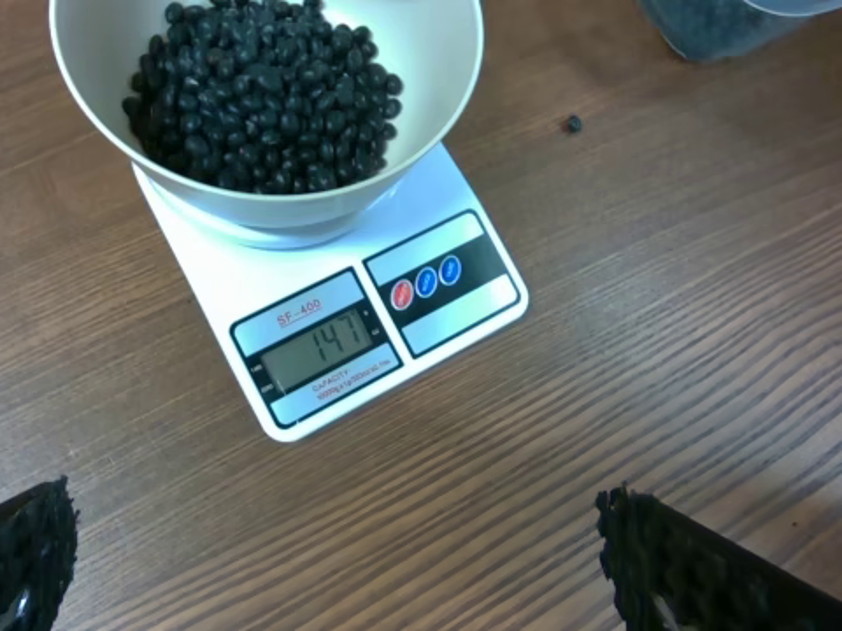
What's the spacing between the jaw tips and the bowl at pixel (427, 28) (cm)?
Around 24.2cm
What's the spacing between the jaw tips and the scale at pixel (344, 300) (cm)?
Around 18.8cm
